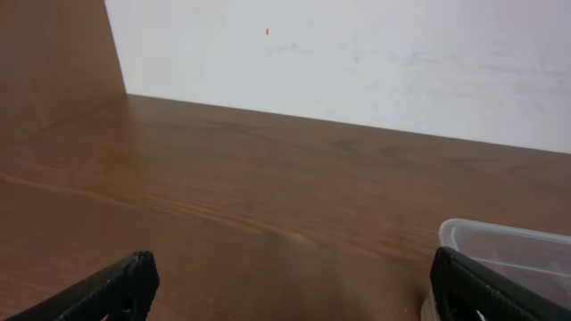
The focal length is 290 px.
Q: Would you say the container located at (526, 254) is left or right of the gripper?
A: right
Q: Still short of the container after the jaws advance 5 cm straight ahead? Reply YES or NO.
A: YES
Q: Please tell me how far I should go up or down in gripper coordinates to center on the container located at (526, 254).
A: down by 8.3 cm
